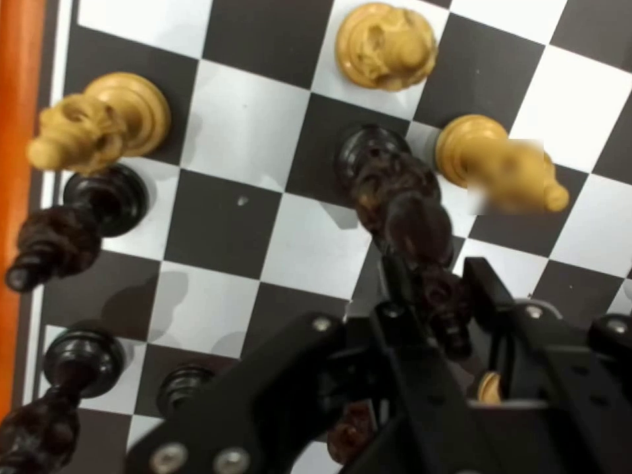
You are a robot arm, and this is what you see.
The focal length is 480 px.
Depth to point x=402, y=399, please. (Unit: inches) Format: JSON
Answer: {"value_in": 3.4}
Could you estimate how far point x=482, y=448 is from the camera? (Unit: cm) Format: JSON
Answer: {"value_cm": 7.2}
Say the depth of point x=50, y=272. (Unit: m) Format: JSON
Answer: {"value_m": 0.135}
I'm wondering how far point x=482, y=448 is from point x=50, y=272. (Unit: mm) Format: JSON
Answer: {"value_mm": 117}
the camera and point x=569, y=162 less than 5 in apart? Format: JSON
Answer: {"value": false}
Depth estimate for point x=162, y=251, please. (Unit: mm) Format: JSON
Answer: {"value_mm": 198}
